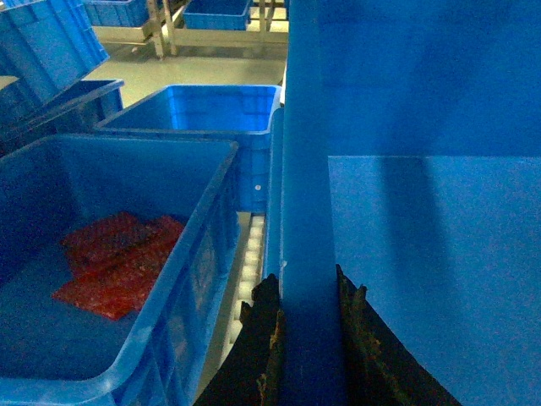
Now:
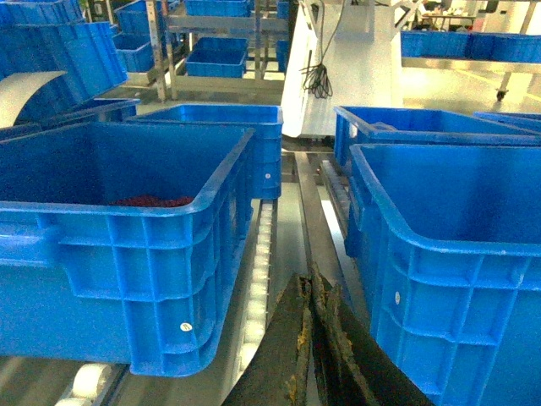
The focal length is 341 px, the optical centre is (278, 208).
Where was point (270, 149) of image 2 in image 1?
[259, 160]
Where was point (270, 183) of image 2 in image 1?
[260, 196]
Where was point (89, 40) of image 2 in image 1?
[53, 19]
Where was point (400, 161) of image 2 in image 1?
hidden
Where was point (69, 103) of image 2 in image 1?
[34, 105]
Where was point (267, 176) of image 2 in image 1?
[257, 188]
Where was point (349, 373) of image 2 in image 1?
on the gripper
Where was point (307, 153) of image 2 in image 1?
hidden
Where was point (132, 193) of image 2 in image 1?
[111, 210]
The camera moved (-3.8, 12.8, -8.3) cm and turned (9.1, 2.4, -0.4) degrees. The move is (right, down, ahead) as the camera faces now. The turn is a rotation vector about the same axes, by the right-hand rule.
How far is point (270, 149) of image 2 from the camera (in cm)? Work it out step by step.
Match in image 1: (259, 160)
Lens distortion: small
With the camera's turn undone = (259, 160) rotated by (-9.1, -2.4, 0.4) degrees = (245, 214)
Disparity in y = 214 - 149 = 65 px
Pixels from centre = 214 - 208 = 6 px
Depth = (focal length * move down - pixels from centre * move ahead) / disparity = (341 * 12.8 - 6 * (-8.3)) / 65 = (4364.8 - (-49.8)) / 65 = 4414.6 / 65 = 67.9 cm
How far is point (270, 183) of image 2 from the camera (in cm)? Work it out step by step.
Match in image 1: (260, 196)
Lens distortion: small
With the camera's turn undone = (260, 196) rotated by (-9.1, -2.4, 0.4) degrees = (245, 250)
Disparity in y = 250 - 183 = 67 px
Pixels from centre = 250 - 208 = 42 px
Depth = (focal length * move down - pixels from centre * move ahead) / disparity = (341 * 12.8 - 42 * (-8.3)) / 67 = (4364.8 - (-348.6)) / 67 = 4713.4 / 67 = 70.3 cm
